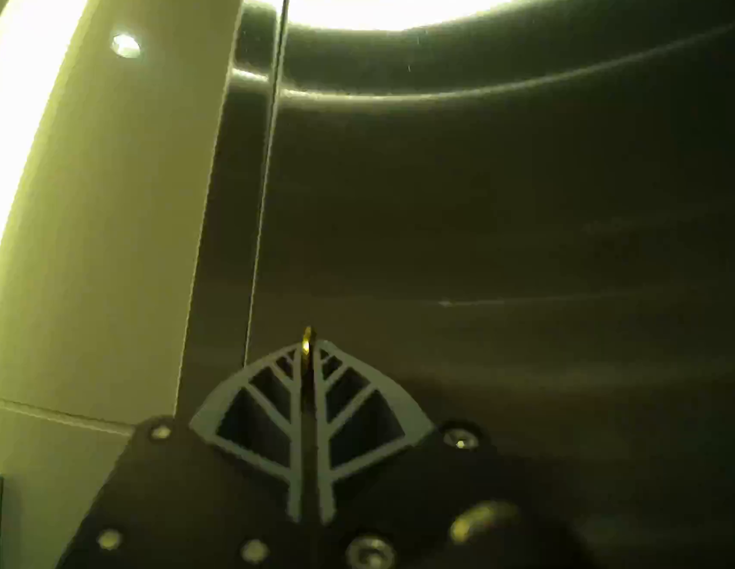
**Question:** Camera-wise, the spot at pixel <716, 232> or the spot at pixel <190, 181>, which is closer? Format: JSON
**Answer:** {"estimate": "spot at pixel <716, 232>"}

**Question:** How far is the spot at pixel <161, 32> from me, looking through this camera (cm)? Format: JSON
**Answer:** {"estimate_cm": 20.8}

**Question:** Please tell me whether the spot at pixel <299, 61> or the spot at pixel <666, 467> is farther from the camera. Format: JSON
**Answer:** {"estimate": "spot at pixel <299, 61>"}

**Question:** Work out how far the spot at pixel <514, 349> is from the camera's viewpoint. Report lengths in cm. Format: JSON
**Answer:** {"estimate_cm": 12.5}

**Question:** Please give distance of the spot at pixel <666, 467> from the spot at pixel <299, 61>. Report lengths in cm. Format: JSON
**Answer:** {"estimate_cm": 20.3}

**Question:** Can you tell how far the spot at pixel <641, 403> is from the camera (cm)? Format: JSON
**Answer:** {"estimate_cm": 11.4}

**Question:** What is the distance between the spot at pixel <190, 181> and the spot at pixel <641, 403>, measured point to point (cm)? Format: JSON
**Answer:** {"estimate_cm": 18.6}

